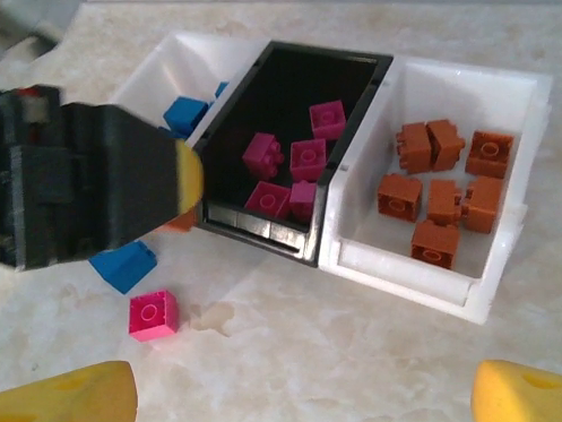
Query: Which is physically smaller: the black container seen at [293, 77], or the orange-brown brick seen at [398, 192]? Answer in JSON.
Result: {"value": "orange-brown brick"}
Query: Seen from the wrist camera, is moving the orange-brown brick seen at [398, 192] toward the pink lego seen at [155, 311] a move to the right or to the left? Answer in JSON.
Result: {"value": "left"}
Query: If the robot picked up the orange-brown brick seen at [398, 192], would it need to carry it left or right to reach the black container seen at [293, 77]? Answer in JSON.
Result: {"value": "left"}
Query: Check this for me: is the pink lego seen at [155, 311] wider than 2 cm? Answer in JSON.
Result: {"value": true}
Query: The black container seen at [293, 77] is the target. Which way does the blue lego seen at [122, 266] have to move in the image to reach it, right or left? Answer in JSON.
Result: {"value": "right"}
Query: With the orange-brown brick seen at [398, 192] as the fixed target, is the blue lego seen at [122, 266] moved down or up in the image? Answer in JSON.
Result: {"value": "up"}
